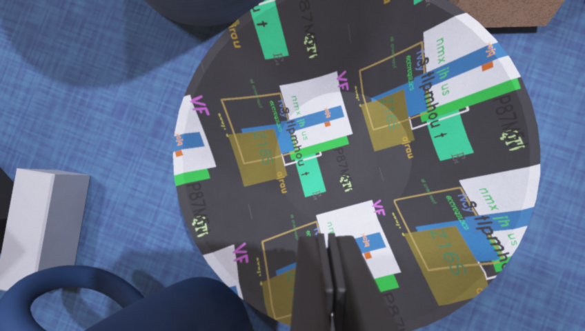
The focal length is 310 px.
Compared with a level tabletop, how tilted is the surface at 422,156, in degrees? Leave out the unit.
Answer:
43
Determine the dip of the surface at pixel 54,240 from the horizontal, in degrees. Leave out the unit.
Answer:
90
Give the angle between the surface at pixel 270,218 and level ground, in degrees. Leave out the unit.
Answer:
43
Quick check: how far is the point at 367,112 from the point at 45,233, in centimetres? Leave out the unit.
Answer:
17.9
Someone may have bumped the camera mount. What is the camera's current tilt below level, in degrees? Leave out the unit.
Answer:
85
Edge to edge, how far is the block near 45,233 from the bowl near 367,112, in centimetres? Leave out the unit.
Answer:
7.2
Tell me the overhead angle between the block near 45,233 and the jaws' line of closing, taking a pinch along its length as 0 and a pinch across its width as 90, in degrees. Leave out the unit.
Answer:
81
